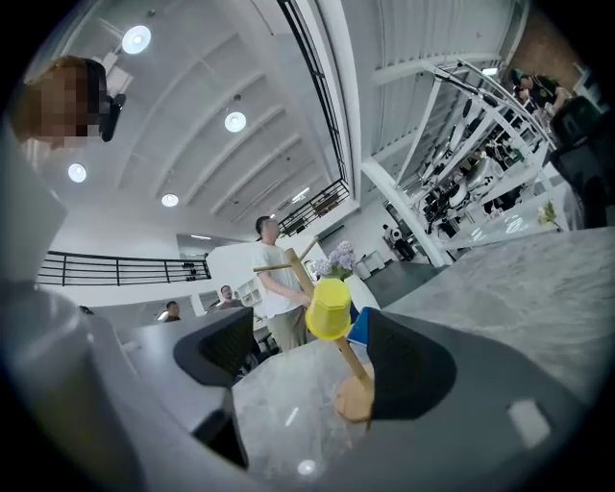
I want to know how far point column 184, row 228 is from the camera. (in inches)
203.6

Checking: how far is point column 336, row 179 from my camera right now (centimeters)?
732.8

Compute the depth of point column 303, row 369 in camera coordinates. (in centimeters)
41.9

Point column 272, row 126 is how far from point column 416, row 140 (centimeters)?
527.7

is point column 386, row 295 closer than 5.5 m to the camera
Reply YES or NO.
YES

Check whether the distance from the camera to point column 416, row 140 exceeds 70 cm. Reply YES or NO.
YES

